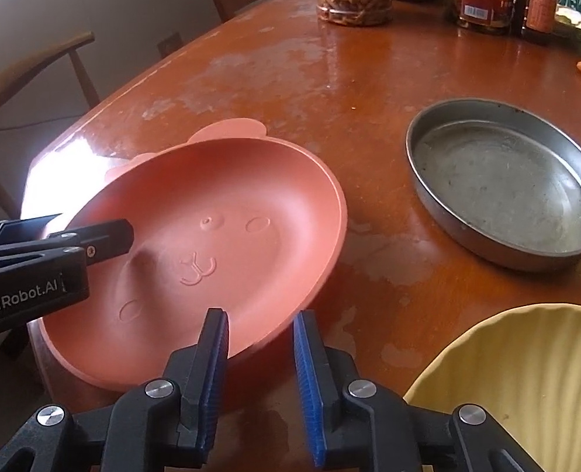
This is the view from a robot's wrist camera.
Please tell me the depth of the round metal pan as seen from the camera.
19.2 cm.
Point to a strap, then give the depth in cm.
This image doesn't seem to have a strap in it.
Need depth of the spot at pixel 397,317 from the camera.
15.4 cm.
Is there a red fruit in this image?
No.
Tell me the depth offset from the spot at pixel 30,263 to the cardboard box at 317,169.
There isn't a cardboard box in this view.
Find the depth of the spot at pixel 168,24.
107.8 cm.
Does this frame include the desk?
Yes.
